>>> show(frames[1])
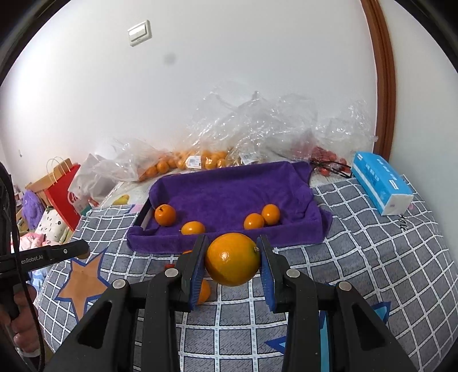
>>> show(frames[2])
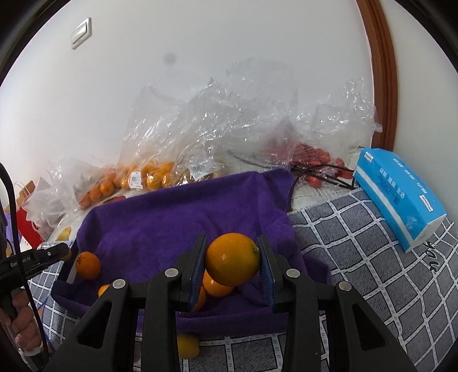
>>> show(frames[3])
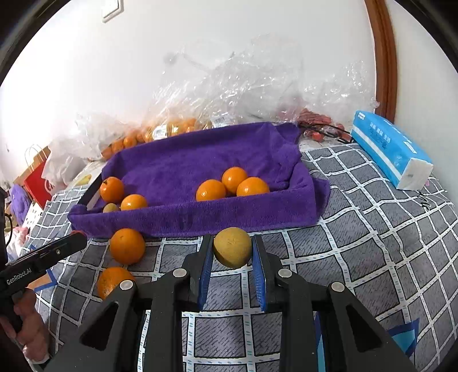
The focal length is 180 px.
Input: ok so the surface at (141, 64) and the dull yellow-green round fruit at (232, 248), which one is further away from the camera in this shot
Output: the surface at (141, 64)
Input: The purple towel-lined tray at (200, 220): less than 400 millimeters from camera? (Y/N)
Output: Y
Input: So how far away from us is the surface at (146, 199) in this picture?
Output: ~232 millimeters
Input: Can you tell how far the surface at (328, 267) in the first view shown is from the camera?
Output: ~208 millimeters
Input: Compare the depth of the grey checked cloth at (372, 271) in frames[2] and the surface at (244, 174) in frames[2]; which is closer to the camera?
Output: the grey checked cloth at (372, 271) in frames[2]
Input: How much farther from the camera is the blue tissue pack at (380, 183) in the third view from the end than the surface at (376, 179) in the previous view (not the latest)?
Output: 62 millimeters
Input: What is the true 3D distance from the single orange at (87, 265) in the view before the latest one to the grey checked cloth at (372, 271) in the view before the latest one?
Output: ~348 millimeters
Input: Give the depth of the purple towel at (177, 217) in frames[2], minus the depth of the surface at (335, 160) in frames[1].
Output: -138 millimeters
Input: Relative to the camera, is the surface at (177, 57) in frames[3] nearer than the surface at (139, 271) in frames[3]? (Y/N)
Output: N
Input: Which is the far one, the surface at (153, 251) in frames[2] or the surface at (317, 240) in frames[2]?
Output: the surface at (153, 251) in frames[2]
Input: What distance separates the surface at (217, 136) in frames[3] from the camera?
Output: ~318 millimeters
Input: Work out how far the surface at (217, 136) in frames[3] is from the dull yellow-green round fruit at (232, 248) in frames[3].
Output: ~260 millimeters
